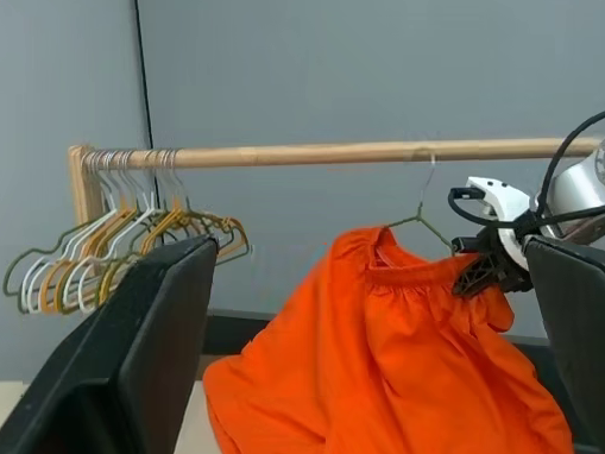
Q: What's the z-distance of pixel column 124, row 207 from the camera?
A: roughly 66.0 cm
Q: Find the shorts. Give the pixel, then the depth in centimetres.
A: column 399, row 380, 48.8 cm
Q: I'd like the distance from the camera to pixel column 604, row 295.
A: roughly 7.4 cm
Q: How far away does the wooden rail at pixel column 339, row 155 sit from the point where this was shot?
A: roughly 62.5 cm
